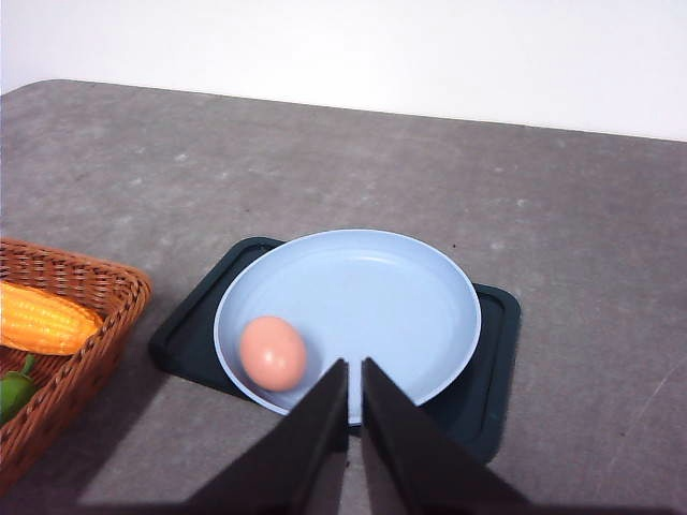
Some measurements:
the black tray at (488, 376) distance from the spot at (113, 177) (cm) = 49.7
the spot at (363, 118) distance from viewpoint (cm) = 70.6
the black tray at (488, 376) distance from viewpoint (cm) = 34.9
